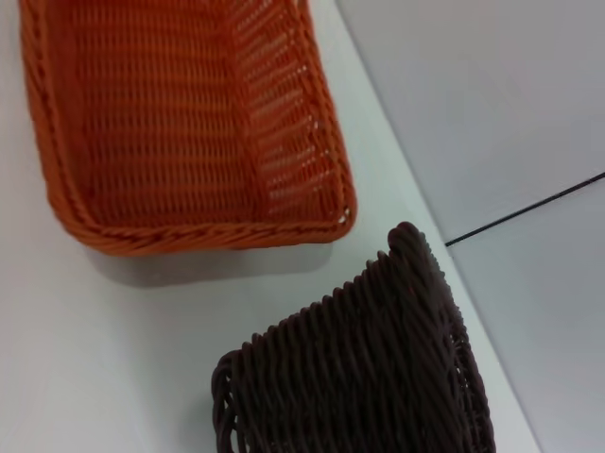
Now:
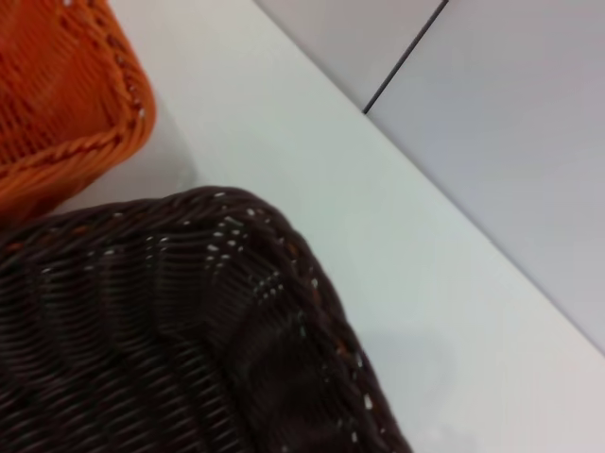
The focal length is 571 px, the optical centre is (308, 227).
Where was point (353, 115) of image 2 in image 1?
[439, 244]
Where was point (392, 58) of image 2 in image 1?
[485, 219]
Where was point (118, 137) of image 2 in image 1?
[335, 226]
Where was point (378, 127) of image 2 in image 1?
[453, 259]
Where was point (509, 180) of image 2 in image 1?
[536, 333]
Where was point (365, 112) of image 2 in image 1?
[447, 245]
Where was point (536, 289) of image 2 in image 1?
[526, 416]
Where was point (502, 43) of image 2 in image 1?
[566, 244]
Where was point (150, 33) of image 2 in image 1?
hidden
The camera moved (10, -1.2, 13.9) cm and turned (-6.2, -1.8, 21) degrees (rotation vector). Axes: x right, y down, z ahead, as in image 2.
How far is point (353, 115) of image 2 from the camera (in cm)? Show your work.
Match in image 1: (439, 244)
Lens distortion: small
Corrected for the turn = (439, 244) rotated by (6.2, 1.8, -21) degrees = (445, 131)
Parallax in x = 445 - 353 = 92 px
Pixels from centre = 445 - 308 = 137 px
Depth = (focal length × move right - pixels from centre × move ahead) / parallax = (571 × 10 - 137 × 13.9) / 92 = (5710 - 1904.3) / 92 = 3805.7 / 92 = 41.4 cm
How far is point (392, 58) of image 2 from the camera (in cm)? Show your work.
Match in image 1: (485, 219)
Lens distortion: small
Corrected for the turn = (485, 219) rotated by (6.2, 1.8, -21) degrees = (481, 90)
Parallax in x = 481 - 392 = 89 px
Pixels from centre = 481 - 308 = 173 px
Depth = (focal length × move right - pixels from centre × move ahead) / parallax = (571 × 10 - 173 × 13.9) / 89 = (5710 - 2404.7) / 89 = 3305.3 / 89 = 37.1 cm
